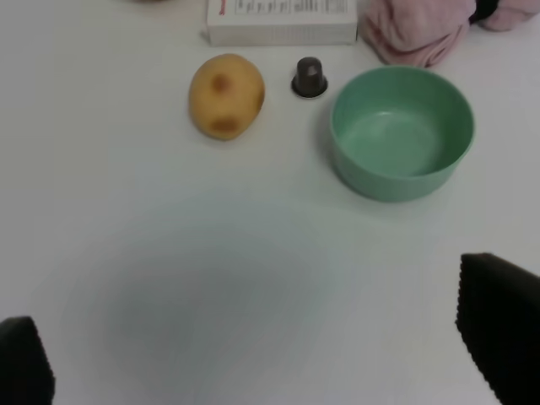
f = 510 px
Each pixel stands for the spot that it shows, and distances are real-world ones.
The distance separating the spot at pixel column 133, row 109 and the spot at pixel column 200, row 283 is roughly 0.19 meters.
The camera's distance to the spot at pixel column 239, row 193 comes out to 0.42 meters.
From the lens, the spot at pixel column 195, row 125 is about 0.46 meters away.
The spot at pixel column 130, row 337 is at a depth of 0.37 meters.
